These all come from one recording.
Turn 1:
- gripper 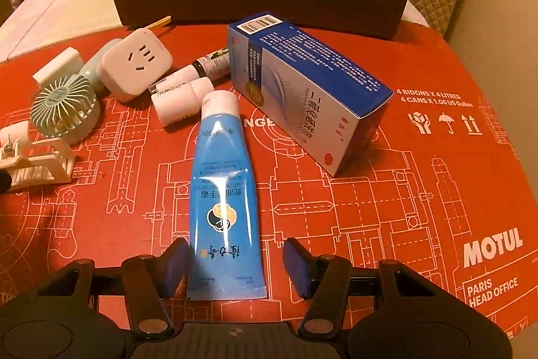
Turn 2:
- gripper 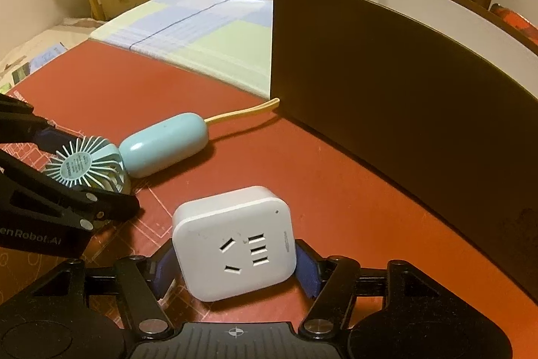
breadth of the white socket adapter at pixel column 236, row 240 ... 5.0 centimetres
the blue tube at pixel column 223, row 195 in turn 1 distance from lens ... 17.2 centimetres
